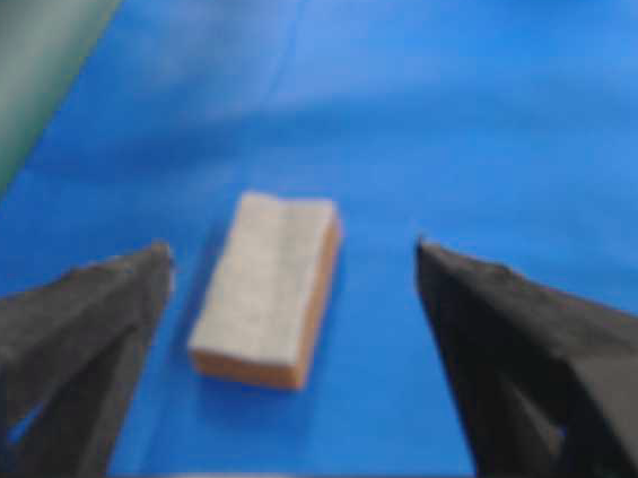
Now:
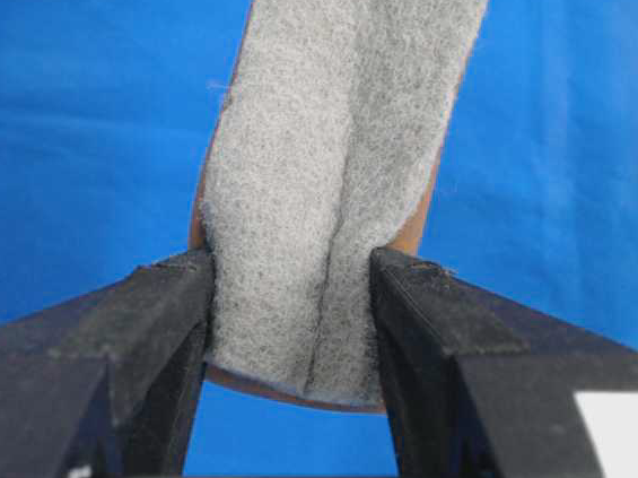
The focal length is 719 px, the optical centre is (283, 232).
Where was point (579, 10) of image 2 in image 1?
out of view
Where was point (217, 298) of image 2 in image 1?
moved
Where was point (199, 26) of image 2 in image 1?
[386, 149]
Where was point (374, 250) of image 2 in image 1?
moved
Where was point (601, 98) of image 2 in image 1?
out of view
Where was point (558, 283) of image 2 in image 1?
out of view
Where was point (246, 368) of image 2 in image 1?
moved
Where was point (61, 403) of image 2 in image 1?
on the gripper
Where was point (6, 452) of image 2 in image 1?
on the gripper
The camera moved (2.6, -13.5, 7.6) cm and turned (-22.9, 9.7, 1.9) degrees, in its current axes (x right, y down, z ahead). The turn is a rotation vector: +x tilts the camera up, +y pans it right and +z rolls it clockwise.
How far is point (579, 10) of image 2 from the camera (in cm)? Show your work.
Same point in image 1: out of view, so can't triangulate
Depth by eye: about 33.6 cm
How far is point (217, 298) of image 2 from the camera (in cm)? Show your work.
Same point in image 1: it moved, so can't triangulate
Depth by eye: about 15.0 cm
